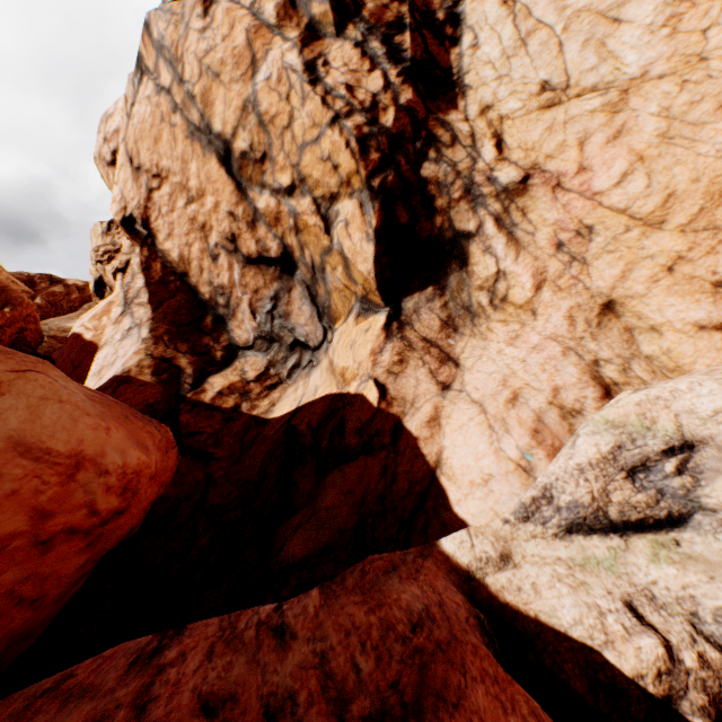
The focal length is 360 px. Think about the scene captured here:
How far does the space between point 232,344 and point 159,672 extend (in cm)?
1228

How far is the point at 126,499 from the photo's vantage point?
5.92m

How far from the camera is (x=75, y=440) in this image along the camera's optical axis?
5.21 meters

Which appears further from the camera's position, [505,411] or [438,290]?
[438,290]

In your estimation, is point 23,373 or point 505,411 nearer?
point 23,373

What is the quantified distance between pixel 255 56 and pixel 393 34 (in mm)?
4549

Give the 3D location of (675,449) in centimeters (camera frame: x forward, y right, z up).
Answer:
(489, 425, -120)

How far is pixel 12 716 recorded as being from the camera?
3.94 m

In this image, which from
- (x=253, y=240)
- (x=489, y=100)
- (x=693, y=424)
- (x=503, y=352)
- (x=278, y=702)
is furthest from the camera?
(x=253, y=240)

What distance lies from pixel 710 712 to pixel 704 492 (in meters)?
2.35

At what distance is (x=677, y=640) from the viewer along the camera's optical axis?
423 cm

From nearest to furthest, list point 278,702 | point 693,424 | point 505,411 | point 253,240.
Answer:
point 278,702, point 693,424, point 505,411, point 253,240

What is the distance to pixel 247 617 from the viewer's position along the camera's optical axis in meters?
4.64

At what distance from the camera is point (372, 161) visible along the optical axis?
34.9ft

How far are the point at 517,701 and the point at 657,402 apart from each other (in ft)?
13.5

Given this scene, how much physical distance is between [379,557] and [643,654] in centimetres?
320

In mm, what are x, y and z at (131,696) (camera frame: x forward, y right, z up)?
(3688, -2345, -3428)

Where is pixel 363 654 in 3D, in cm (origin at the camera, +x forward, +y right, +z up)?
(353, 3, -288)

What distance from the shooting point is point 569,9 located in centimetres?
1088

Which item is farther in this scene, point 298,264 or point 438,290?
point 298,264

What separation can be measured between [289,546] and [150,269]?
13.4 meters

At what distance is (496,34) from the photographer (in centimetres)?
1146

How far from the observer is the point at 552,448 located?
727 cm
